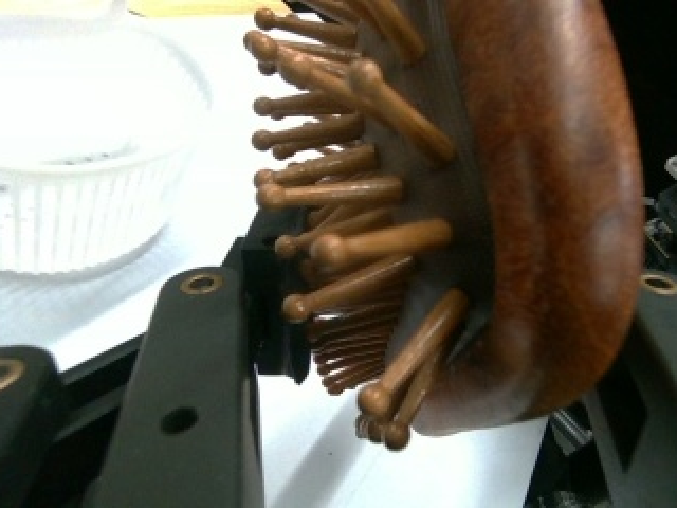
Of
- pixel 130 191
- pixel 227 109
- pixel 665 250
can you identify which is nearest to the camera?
pixel 130 191

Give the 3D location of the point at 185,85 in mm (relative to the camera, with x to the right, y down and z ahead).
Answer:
(-89, -99, 277)

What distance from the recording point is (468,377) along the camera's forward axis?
73 mm

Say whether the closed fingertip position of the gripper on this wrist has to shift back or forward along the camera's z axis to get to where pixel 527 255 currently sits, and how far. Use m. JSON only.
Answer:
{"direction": "back", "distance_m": 0.050}

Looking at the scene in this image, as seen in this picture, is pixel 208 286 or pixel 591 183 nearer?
pixel 591 183

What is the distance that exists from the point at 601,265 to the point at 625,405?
0.112ft

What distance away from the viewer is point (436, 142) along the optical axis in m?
0.073

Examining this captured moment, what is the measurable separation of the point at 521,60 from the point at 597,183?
17 mm

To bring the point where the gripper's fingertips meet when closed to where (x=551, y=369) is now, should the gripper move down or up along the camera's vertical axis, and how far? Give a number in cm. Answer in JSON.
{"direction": "down", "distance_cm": 2.0}

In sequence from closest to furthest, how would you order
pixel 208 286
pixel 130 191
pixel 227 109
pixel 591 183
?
pixel 591 183 < pixel 208 286 < pixel 130 191 < pixel 227 109

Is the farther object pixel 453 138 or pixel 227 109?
pixel 227 109

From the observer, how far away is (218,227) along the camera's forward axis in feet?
1.082

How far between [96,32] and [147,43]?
2.6 cm

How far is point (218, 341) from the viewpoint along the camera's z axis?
7.1 cm

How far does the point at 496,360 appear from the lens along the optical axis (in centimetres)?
6.6

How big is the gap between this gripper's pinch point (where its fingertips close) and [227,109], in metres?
0.342

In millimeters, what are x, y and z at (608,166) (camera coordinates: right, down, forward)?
(31, -10, 51)

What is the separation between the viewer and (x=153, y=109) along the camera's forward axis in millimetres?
291

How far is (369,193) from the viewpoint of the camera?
0.283 feet

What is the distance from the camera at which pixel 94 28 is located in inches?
9.89

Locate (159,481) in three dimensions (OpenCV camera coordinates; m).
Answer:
(-0.019, 0.025, 0.051)

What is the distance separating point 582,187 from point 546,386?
1.14 inches

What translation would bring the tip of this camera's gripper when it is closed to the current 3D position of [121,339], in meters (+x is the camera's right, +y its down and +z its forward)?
(-0.128, 0.050, 0.147)

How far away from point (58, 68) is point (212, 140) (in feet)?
0.436

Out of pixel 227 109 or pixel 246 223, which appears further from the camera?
pixel 227 109

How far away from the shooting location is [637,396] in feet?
0.228

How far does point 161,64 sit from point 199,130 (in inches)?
2.73
